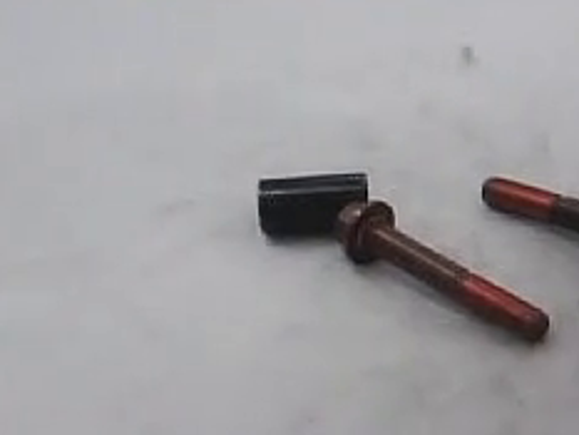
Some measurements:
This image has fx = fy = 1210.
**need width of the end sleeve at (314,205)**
around 2.0 centimeters

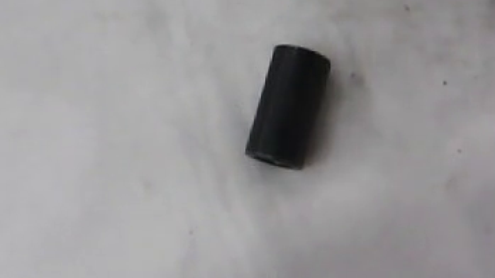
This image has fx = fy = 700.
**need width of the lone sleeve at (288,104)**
around 1.8 centimeters

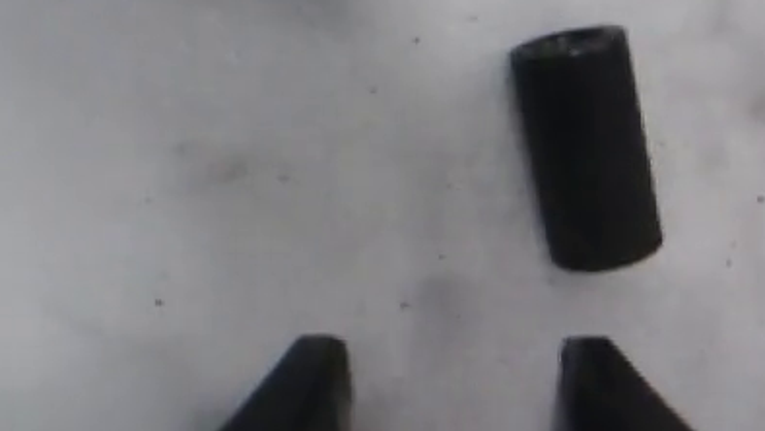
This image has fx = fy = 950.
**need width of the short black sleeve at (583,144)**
around 1.8 centimeters

